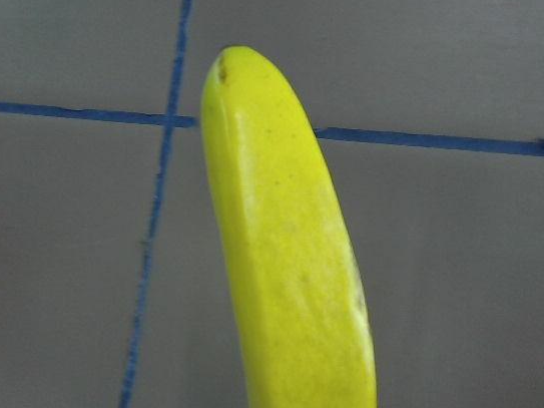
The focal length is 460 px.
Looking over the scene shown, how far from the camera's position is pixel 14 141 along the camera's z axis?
0.442 meters

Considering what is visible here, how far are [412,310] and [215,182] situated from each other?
26.5 cm

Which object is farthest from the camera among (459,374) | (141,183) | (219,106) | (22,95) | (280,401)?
(22,95)

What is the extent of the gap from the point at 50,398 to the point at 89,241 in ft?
0.463

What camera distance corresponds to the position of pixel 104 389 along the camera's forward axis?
15.32 inches

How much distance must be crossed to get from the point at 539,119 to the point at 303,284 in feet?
1.029

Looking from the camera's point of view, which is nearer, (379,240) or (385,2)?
(379,240)

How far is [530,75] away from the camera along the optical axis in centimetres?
35.5

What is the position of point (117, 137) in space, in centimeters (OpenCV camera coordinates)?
(-14.0, -6.0, 41.9)

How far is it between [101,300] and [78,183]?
108 millimetres

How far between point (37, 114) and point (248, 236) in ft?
1.313

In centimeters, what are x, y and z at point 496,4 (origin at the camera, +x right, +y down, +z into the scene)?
(17.5, -15.6, 36.8)

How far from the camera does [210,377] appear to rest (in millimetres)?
372

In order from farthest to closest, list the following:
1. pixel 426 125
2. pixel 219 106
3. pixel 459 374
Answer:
pixel 426 125 → pixel 459 374 → pixel 219 106

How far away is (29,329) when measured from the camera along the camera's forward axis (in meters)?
0.412

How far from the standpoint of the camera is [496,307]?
33.6 cm

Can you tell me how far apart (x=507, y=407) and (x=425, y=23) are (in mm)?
296

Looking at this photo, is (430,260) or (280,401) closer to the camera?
(280,401)

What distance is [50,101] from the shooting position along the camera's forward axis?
44.0 cm

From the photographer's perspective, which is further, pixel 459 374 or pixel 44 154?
pixel 44 154

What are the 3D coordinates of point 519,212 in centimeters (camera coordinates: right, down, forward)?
(18.1, 0.6, 34.2)

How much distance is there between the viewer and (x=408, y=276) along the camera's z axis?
35.2 centimetres

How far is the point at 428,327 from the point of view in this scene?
0.344m
